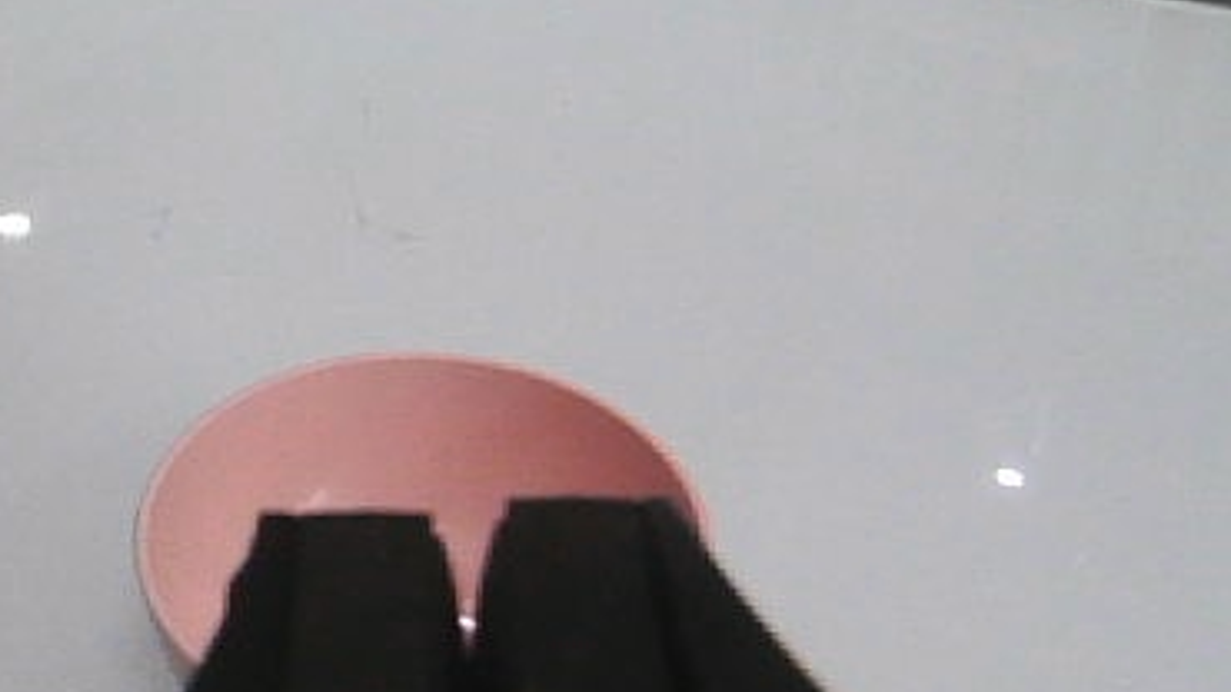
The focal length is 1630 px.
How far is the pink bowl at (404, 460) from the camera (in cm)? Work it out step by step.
Real size ≈ 13.1 cm
Edges: (138, 532), (660, 448)
Size in the image = √((660 - 138)² + (532 - 448)²) = 529 px
Depth = focal length · real size / size in the image = 1630 · 13.1 / 529 = 40.4 cm
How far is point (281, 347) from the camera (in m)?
0.54
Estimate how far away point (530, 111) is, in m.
0.70
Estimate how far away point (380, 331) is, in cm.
55.3
